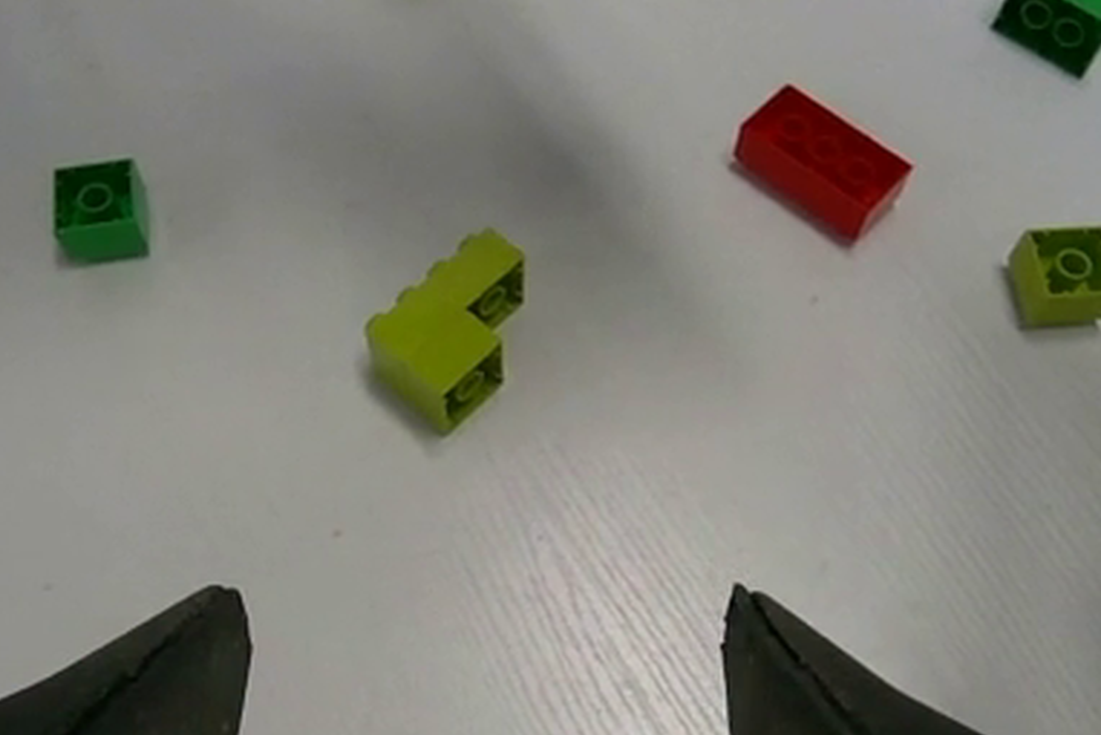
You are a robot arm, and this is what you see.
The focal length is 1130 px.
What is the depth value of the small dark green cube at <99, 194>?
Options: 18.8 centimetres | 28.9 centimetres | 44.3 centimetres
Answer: 44.3 centimetres
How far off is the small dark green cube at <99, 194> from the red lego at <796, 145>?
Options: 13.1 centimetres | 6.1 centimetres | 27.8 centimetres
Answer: 27.8 centimetres
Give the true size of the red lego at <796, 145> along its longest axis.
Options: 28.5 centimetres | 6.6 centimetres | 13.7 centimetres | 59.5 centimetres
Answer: 6.6 centimetres
